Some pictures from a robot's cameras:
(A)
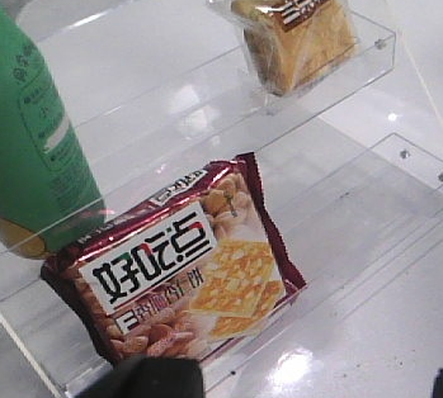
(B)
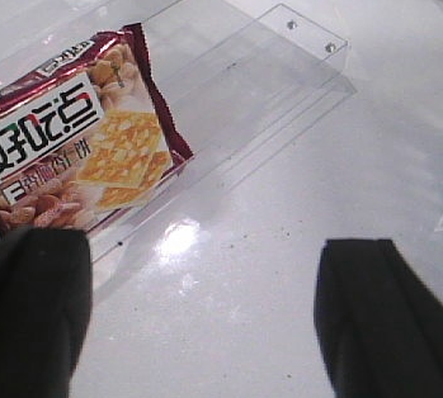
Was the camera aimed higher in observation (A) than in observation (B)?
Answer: Yes
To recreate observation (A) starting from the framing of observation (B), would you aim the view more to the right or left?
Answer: Left
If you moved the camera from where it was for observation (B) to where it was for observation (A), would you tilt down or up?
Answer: Up
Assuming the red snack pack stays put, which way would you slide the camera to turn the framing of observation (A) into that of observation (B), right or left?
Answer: Right
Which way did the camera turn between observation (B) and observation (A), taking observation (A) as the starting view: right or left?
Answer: Right
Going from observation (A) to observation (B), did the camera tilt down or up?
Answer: Down
